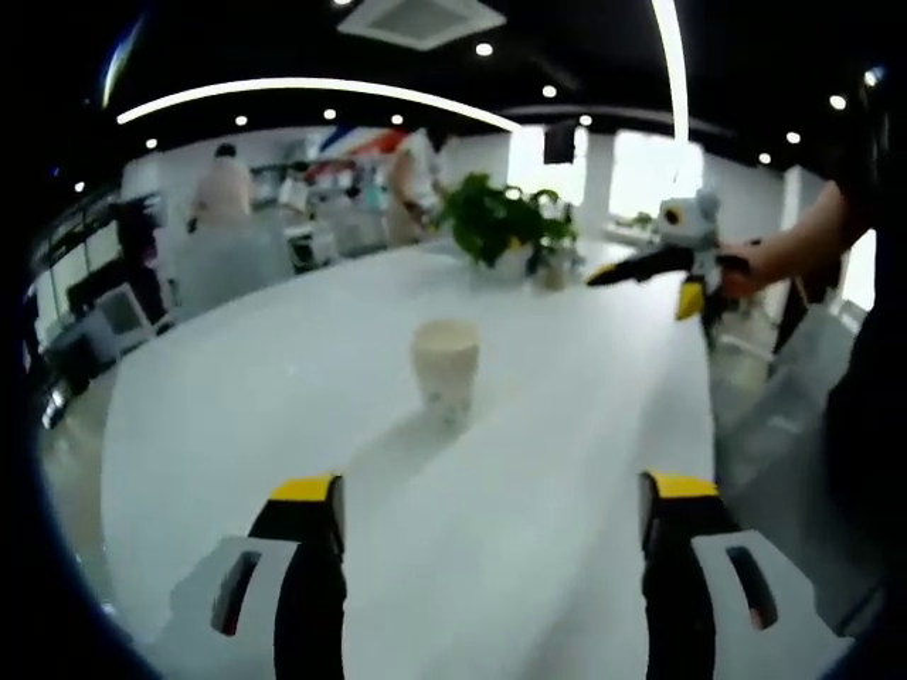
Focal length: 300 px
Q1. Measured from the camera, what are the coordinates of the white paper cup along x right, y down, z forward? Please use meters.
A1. (-0.037, -0.003, 0.283)

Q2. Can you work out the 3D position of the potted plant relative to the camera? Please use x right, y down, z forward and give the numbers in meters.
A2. (0.030, -0.314, 0.709)

